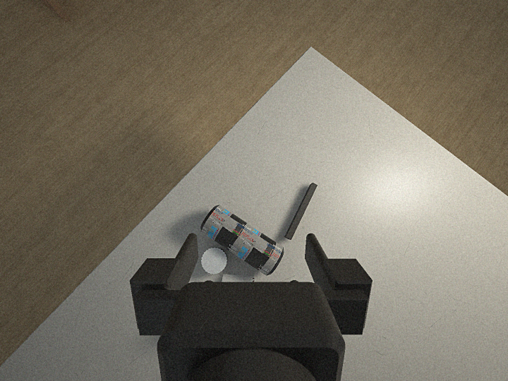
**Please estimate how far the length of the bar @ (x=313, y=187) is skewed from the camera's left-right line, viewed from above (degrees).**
About 62 deg.

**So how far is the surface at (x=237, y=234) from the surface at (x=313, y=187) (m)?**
About 0.163 m.

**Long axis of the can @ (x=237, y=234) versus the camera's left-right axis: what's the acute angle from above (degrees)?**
About 33 deg.

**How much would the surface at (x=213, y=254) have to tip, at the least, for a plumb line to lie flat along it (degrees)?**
About 90 deg.

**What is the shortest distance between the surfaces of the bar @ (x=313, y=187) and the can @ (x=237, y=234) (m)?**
About 0.019 m.

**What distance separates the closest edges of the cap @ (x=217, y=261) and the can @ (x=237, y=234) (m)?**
About 0.006 m.

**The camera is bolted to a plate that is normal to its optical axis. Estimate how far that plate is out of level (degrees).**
About 12 deg.

